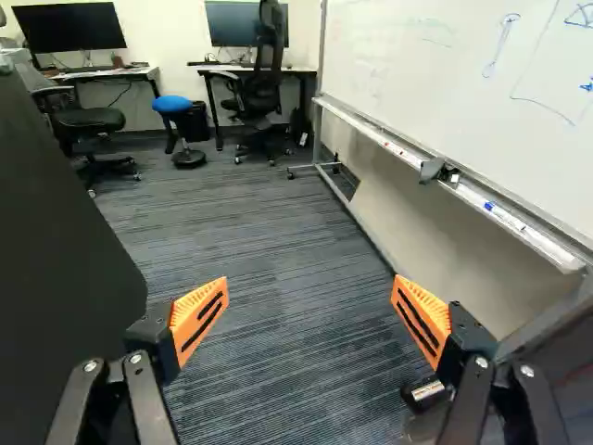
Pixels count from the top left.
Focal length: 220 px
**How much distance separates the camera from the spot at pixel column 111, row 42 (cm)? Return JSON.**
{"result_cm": 197.7}

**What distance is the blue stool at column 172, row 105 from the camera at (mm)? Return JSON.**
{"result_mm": 1813}

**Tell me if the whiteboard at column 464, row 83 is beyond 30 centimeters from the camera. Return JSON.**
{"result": true}

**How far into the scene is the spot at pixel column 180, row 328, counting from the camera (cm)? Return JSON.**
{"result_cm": 12.4}

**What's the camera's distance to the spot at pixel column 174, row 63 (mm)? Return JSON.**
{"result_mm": 2374}

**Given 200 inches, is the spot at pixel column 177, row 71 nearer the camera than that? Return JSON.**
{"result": true}

